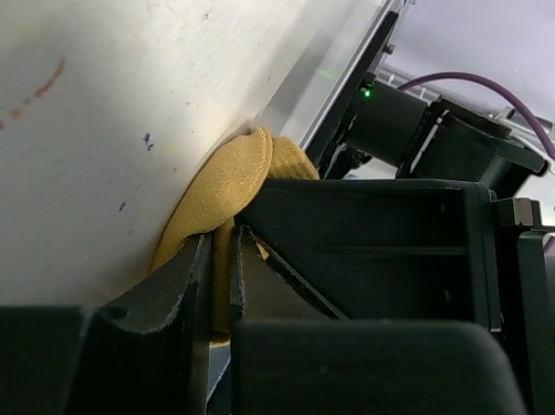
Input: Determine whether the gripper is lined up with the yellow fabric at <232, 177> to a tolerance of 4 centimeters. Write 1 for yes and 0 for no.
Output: 1
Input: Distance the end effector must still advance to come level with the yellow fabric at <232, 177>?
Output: I'd say 0.8 centimeters.
